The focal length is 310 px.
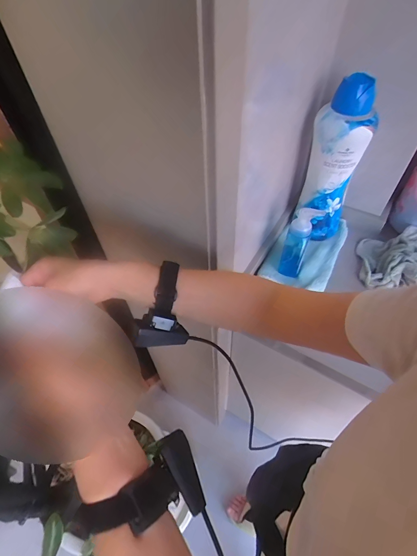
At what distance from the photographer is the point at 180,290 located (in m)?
0.39

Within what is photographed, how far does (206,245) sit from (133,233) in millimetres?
147

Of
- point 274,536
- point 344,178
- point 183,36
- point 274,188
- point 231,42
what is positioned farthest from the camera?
point 274,188

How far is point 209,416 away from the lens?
4.245 ft

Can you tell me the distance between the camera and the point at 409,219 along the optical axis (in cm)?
71.9

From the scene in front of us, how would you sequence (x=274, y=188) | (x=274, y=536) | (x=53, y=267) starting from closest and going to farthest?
(x=53, y=267), (x=274, y=536), (x=274, y=188)

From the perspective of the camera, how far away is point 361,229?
0.77 metres

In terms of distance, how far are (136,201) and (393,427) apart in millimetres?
408

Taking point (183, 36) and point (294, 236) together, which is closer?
point (183, 36)

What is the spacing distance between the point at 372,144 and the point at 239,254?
42.2 cm

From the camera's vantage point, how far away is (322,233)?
729 mm

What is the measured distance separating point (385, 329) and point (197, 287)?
0.681ft

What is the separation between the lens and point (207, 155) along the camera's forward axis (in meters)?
0.33

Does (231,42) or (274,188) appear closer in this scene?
(231,42)

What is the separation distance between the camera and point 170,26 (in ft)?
0.88

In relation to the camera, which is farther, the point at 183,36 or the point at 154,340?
the point at 154,340

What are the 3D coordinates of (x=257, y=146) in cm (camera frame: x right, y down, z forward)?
(10.5, -28.5, 66.3)

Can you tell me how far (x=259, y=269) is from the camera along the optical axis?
703mm

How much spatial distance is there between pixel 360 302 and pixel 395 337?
0.04 meters

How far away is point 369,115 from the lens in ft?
1.76

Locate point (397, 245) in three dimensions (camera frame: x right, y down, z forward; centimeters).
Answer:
(43.2, -7.5, 69.7)

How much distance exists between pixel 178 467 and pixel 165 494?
0.02 meters

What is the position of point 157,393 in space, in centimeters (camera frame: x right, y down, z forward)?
(-21.9, 49.9, 131.6)
